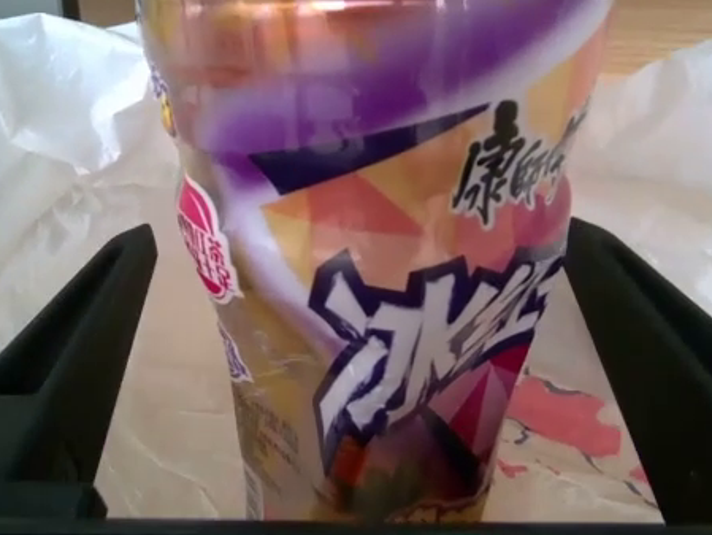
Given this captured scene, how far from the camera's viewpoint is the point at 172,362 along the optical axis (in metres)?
0.192

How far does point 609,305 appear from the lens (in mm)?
104

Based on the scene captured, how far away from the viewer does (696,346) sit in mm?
88

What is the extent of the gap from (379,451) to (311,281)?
30 mm

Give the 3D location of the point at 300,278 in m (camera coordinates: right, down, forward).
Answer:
(-0.007, 0.001, 0.061)

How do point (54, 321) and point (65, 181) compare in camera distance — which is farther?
point (65, 181)

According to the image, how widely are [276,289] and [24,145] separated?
10.0 centimetres

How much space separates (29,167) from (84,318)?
68 mm

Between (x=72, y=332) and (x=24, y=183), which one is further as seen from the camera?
(x=24, y=183)

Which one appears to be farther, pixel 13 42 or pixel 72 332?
pixel 13 42

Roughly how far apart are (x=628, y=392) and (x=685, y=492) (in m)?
0.019

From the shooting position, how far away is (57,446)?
70mm

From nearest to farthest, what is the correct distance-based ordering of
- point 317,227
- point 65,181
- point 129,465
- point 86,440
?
point 317,227 < point 86,440 < point 65,181 < point 129,465

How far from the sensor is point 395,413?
7.1 centimetres

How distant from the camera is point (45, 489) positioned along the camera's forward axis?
5.8 centimetres

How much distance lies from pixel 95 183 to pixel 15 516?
11.0 centimetres

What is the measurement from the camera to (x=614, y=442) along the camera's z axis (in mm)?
200

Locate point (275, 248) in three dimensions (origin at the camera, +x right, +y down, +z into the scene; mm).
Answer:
(-10, -2, 60)

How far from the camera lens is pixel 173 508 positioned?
16.9 cm

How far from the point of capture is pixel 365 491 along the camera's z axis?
0.261 ft

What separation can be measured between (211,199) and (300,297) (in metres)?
0.016

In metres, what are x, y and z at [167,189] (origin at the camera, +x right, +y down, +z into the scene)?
(-0.060, -0.025, 0.160)

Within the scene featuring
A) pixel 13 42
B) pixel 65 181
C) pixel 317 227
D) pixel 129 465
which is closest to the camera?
pixel 317 227
